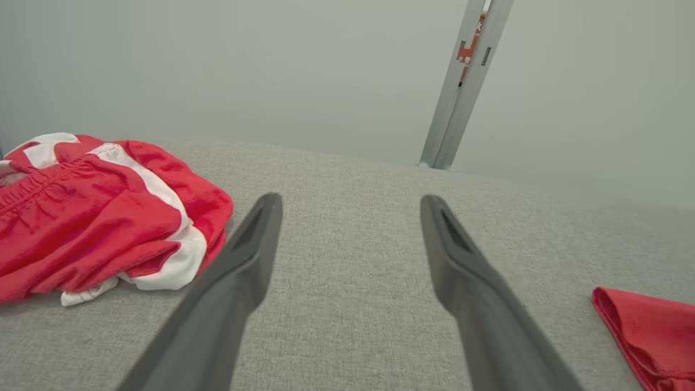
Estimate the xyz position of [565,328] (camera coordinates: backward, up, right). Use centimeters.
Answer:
(-25.6, -9.7, 15.9)

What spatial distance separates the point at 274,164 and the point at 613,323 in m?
0.337

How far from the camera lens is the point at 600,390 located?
220mm

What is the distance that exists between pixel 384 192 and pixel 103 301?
0.261 m

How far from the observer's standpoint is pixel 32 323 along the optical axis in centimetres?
19.4

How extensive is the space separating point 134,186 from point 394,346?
211mm

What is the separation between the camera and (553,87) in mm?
692

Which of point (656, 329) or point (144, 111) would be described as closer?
point (656, 329)

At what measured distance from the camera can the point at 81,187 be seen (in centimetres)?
23.0

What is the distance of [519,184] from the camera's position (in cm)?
47.6

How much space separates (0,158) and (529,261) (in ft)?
3.488

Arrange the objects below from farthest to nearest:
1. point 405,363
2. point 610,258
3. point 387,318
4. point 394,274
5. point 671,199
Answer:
point 671,199, point 610,258, point 394,274, point 387,318, point 405,363

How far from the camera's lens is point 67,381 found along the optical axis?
17.3 centimetres

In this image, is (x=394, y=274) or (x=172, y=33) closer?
(x=394, y=274)

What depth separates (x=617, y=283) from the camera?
12.19 inches

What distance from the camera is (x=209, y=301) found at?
0.230ft

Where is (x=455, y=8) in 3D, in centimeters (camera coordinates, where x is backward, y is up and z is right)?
(-61.9, 33.5, 19.3)

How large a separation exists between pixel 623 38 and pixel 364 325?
0.759 m

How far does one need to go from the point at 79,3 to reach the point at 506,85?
82.2cm

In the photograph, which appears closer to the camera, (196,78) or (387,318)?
(387,318)

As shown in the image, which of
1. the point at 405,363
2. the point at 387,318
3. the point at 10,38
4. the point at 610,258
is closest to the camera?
the point at 405,363

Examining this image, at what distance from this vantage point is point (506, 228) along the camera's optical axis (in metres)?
0.354

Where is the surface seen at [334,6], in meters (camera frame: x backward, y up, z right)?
(-0.616, 0.339, -0.024)
